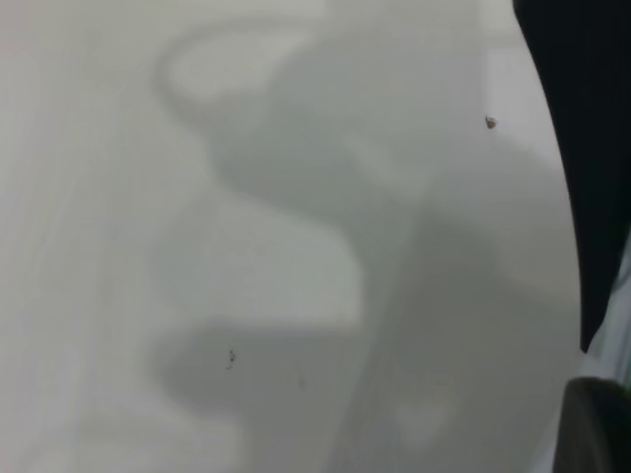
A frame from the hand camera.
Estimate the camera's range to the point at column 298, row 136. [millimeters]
~317 millimeters.
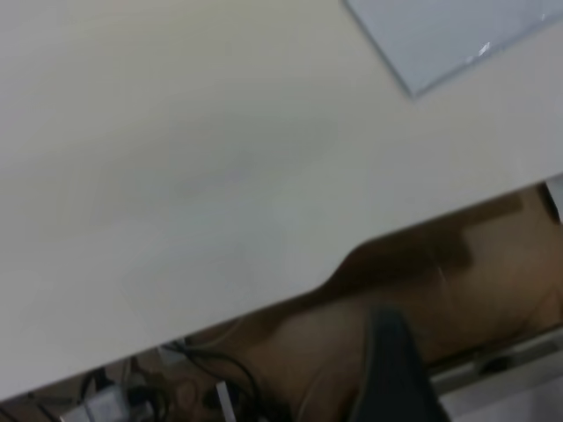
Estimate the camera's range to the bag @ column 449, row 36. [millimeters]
~503 millimeters.
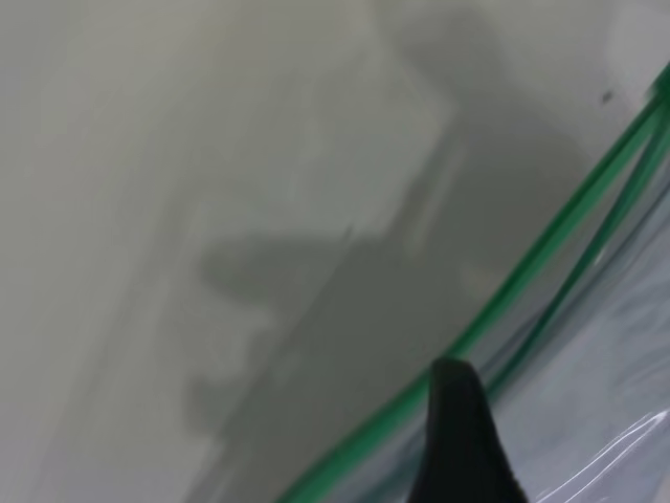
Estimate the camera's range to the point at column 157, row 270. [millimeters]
~316 millimeters.
